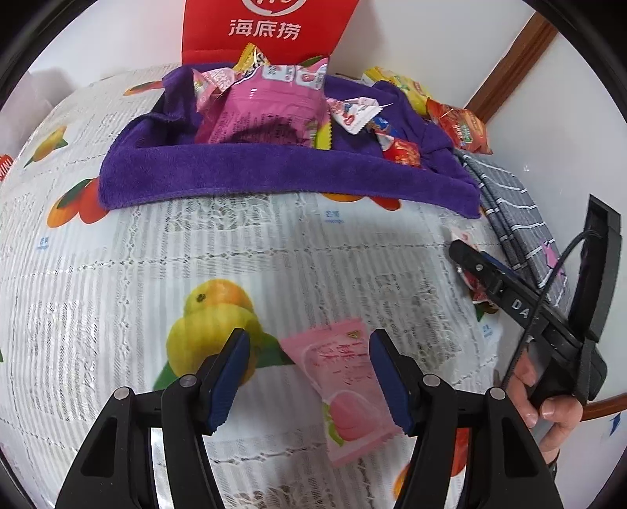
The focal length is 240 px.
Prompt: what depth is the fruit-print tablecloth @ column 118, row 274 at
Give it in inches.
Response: 4.6 in

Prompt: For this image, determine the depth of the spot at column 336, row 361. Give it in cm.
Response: 12.9 cm

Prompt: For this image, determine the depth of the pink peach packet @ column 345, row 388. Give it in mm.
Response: 122 mm

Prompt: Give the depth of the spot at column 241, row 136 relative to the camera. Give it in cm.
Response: 14.1 cm

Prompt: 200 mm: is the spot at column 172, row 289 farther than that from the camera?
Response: No

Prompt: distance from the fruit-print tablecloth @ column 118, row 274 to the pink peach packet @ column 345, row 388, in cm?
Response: 15.3 cm

